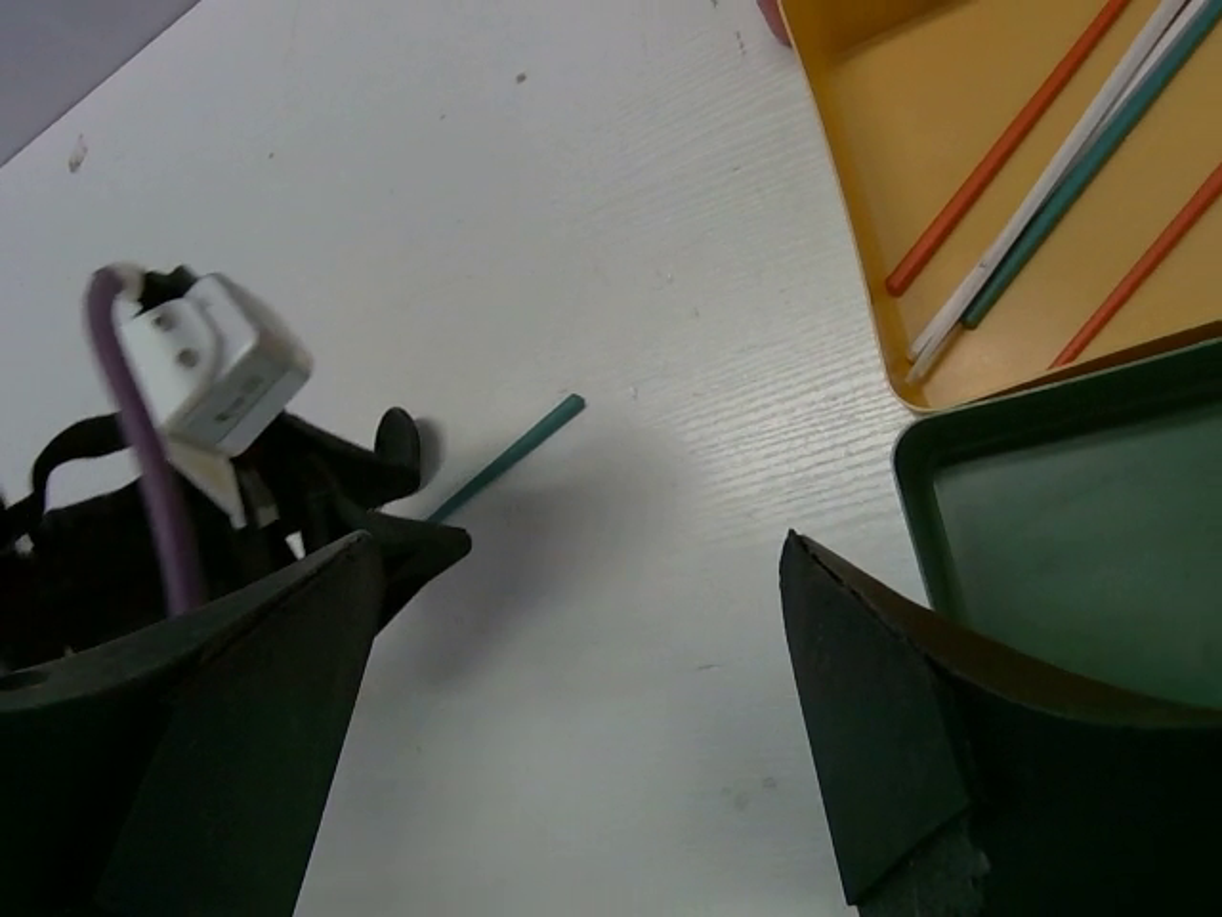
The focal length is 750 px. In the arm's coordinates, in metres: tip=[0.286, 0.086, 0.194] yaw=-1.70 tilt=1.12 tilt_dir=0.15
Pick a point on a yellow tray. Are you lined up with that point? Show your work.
Yellow tray: at (919, 81)
Spot straight below the gripper: (817, 571)
Gap right in the image ≈ 0.051 m
Gap up in the image ≈ 0.201 m
Image right, in the arm's axes = (cos(yaw), sin(yaw)) = (cos(-1.70), sin(-1.70)) = (-0.129, -0.992)
Image up, in the arm's axes = (-sin(yaw), cos(yaw)) = (0.992, -0.129)
Move = gap right × image right + gap up × image up = 0.051 × (-0.129, -0.992) + 0.201 × (0.992, -0.129) = (0.193, -0.077) m
Target = tip + move = (0.286, 0.086) + (0.193, -0.077) = (0.479, 0.009) m
Distance to move = √(0.193² + (-0.077)²) = 0.208 m
Lined up (within 0.02 m)? 0.208 ≥ 0.02, so no
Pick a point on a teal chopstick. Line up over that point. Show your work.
Teal chopstick: at (1079, 176)
Spot straight below the gripper: (817, 571)
Gap right in the image ≈ 0.103 m
Gap up in the image ≈ 0.144 m
Image right, in the arm's axes = (cos(yaw), sin(yaw)) = (cos(-1.70), sin(-1.70)) = (-0.129, -0.992)
Image up, in the arm's axes = (-sin(yaw), cos(yaw)) = (0.992, -0.129)
Move = gap right × image right + gap up × image up = 0.103 × (-0.129, -0.992) + 0.144 × (0.992, -0.129) = (0.130, -0.121) m
Target = tip + move = (0.286, 0.086) + (0.130, -0.121) = (0.416, -0.035) m
Distance to move = √(0.130² + (-0.121)²) = 0.178 m
Lined up before moving (within 0.02 m)? 0.178 ≥ 0.02, so no
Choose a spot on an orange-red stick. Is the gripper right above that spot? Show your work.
Orange-red stick: at (969, 191)
Spot straight below the gripper: (817, 571)
Gap right in the image ≈ 0.067 m
Gap up in the image ≈ 0.147 m
Image right, in the arm's axes = (cos(yaw), sin(yaw)) = (cos(-1.70), sin(-1.70)) = (-0.129, -0.992)
Image up, in the arm's axes = (-sin(yaw), cos(yaw)) = (0.992, -0.129)
Move = gap right × image right + gap up × image up = 0.067 × (-0.129, -0.992) + 0.147 × (0.992, -0.129) = (0.137, -0.085) m
Target = tip + move = (0.286, 0.086) + (0.137, -0.085) = (0.423, 0.001) m
Distance to move = √(0.137² + (-0.085)²) = 0.161 m
Lined up (within 0.02 m)? 0.161 ≥ 0.02, so no
